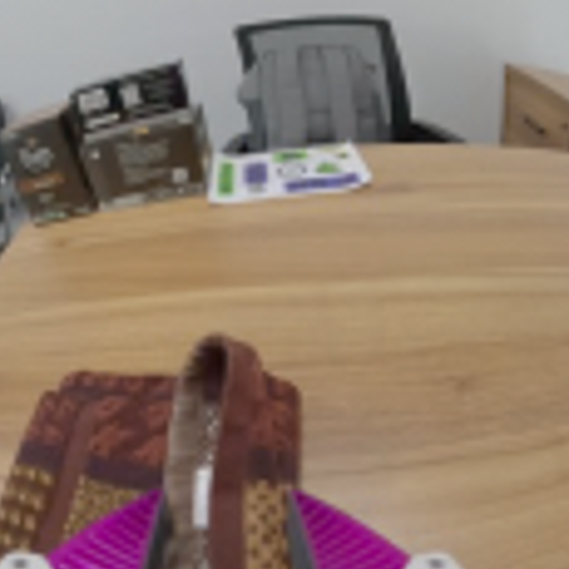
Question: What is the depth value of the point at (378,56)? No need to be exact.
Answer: Around 100 centimetres.

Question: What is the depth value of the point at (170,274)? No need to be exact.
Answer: Around 40 centimetres.

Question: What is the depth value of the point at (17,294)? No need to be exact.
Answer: Around 41 centimetres.

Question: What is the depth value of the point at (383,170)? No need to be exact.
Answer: Around 53 centimetres.

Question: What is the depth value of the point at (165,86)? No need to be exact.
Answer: Around 44 centimetres.

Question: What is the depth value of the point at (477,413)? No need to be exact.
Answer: Around 26 centimetres.

